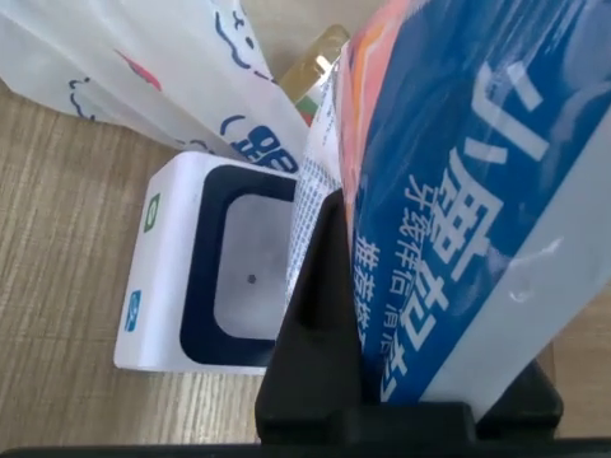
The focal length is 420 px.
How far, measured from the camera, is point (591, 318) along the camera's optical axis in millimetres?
274

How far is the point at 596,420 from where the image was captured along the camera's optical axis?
0.242 meters

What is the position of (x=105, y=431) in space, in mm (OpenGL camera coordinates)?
(-95, -97, -205)

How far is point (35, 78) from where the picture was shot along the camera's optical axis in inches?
8.26

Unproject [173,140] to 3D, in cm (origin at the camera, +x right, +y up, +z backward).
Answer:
(-7.1, 4.8, -23.4)

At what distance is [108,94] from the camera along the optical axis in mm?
215

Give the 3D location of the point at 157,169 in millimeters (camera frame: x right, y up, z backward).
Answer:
(-83, 33, -242)

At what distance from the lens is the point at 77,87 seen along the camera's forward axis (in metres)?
0.216

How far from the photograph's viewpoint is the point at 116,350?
20.4cm

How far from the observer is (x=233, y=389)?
0.241 metres

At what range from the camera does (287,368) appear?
0.248 ft

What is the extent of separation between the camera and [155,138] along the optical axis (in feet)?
0.789
